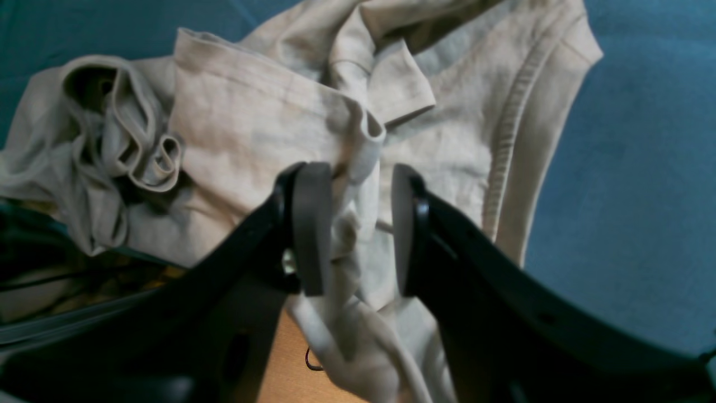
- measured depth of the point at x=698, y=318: 5 in.
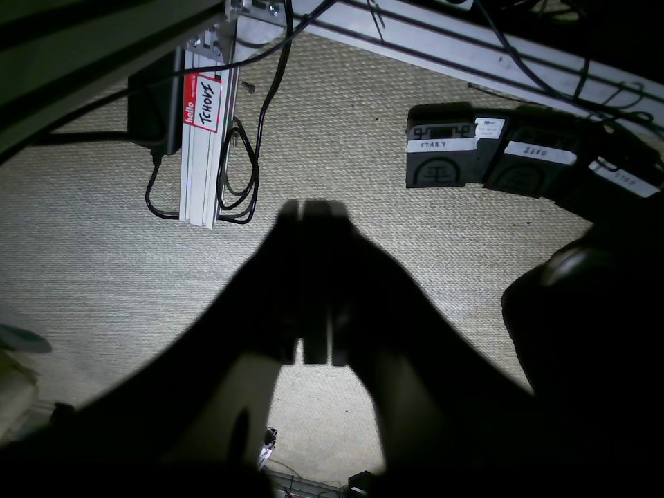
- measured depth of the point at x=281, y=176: 25 in.
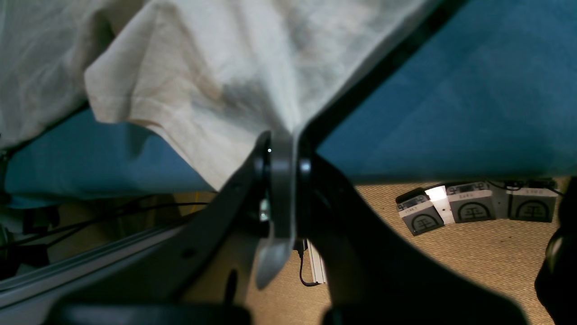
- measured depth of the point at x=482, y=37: 3 in.
